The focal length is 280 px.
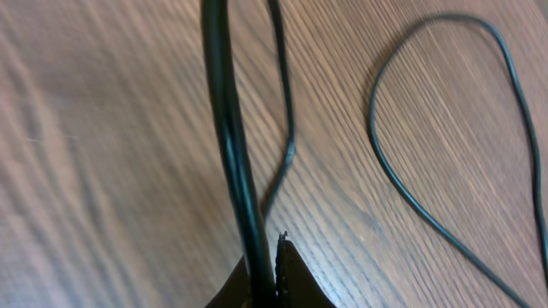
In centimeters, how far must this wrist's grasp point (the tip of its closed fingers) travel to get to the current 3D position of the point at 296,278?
3.1

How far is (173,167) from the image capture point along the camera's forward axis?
0.143m

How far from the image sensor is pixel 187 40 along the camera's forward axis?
15.7 centimetres

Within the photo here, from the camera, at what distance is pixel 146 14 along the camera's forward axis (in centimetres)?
15.3

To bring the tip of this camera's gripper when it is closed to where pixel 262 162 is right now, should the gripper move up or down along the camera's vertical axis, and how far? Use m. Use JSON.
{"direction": "up", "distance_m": 0.029}

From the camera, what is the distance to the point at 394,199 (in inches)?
6.94

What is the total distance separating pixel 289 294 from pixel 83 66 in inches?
5.85

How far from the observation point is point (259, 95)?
16.3cm

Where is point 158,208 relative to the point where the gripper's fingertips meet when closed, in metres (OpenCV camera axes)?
(-0.057, -0.007, 0.043)

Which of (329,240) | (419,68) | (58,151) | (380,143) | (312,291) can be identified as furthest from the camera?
(419,68)

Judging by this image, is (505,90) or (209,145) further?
(505,90)

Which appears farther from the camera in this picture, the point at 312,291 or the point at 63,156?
the point at 63,156

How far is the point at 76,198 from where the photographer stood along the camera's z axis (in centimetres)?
12.9

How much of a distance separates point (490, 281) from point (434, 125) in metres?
0.112

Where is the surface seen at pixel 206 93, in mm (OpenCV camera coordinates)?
(-38, -34, 155)

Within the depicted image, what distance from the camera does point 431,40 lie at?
0.210 meters

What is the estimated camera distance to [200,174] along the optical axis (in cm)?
14.6

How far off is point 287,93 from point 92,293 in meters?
0.141

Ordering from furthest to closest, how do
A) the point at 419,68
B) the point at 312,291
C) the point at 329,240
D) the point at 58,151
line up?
the point at 419,68 > the point at 329,240 > the point at 58,151 > the point at 312,291

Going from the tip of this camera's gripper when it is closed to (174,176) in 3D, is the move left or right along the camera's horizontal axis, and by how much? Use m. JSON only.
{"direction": "left", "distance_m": 0.051}

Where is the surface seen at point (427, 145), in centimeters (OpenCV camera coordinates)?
(10.5, -0.6, 19.1)

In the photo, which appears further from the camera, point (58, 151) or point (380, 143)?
point (380, 143)

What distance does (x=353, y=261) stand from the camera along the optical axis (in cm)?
16.1

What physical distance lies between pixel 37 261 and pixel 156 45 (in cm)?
11.8

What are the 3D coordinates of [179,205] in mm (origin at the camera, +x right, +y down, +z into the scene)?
(-48, 26, 141)

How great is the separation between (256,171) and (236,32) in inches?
3.32

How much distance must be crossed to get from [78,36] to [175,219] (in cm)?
10.6
